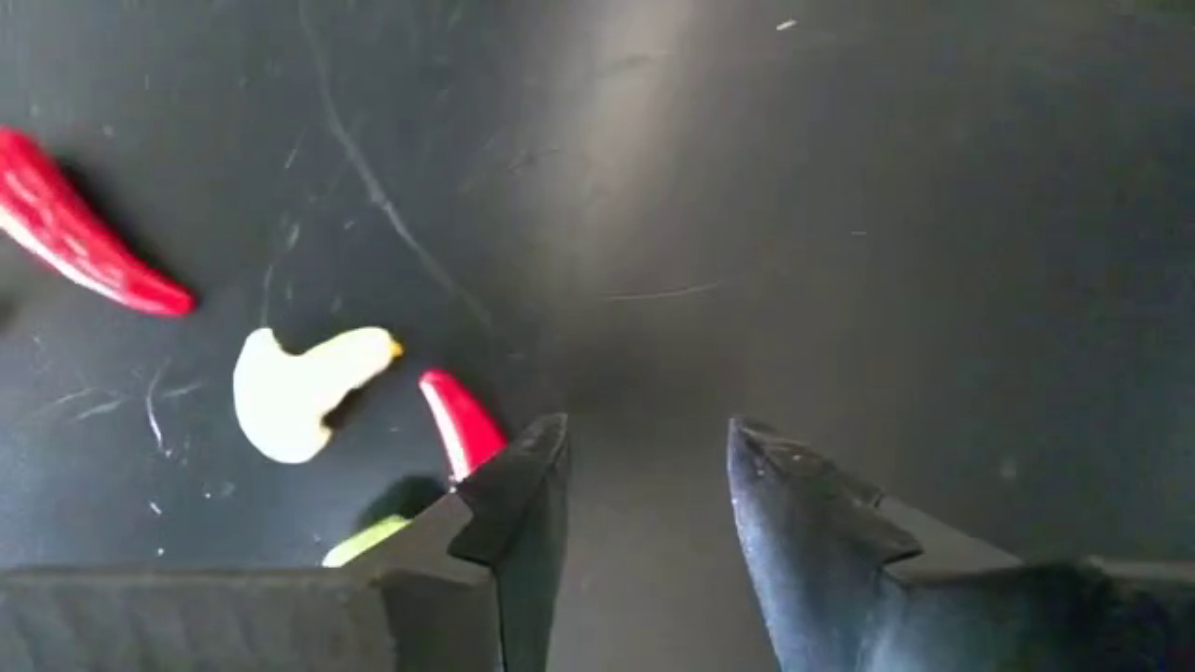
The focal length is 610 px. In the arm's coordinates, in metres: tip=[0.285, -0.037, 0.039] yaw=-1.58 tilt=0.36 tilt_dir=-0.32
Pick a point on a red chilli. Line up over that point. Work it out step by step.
Red chilli: at (51, 223)
Going straight down, the gripper lands at: (621, 413)
Gap right in the image: about -0.122 m
Gap up in the image: about 0.044 m
Image right, in the arm's axes = (cos(yaw), sin(yaw)) = (cos(-1.58), sin(-1.58)) = (-0.009, -1.000)
Image up, in the arm's axes = (-sin(yaw), cos(yaw)) = (1.000, -0.009)
Move = gap right * image right + gap up * image up = -0.122 * (-0.009, -1.000) + 0.044 * (1.000, -0.009) = (0.045, 0.122) m
Target = tip + move = (0.285, -0.037) + (0.045, 0.122) = (0.330, 0.085) m
Distance to move = sqrt(0.045^2 + 0.122^2) = 0.130 m
Already lined up (within 0.02 m)? 0.130 >= 0.02, so no
